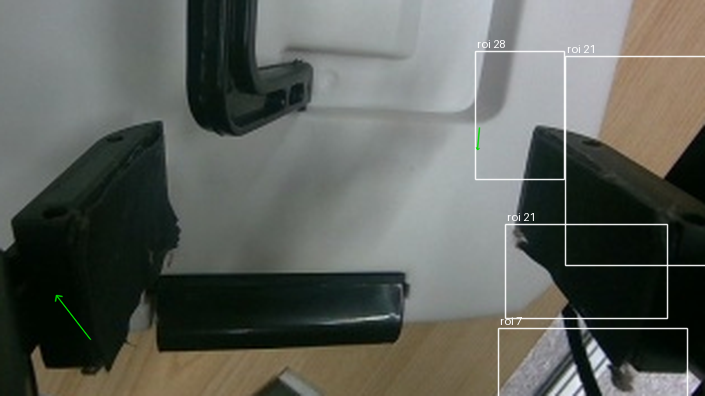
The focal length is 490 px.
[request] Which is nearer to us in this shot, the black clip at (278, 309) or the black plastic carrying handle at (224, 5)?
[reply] The black plastic carrying handle.
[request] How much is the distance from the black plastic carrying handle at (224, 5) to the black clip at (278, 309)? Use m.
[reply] 0.091 m.
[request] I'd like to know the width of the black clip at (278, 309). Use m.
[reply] 0.021 m.
